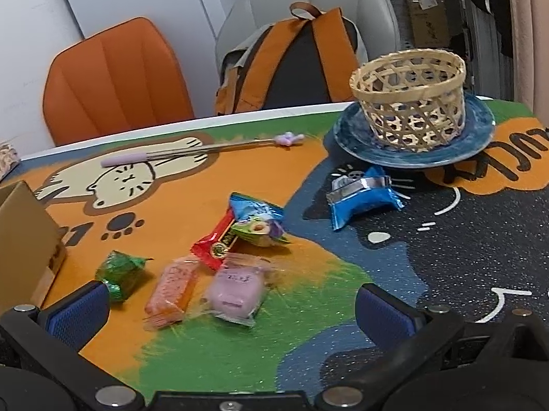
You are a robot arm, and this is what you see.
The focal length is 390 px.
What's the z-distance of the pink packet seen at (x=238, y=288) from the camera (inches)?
10.1 in
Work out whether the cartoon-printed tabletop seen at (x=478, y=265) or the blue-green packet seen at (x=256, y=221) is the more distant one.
The blue-green packet
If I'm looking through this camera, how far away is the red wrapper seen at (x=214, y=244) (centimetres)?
30.8 cm
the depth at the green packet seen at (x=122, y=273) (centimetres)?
30.5 cm
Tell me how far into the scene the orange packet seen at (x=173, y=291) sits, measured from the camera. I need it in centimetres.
28.1 cm
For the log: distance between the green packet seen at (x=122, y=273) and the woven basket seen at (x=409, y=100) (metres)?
0.271 m
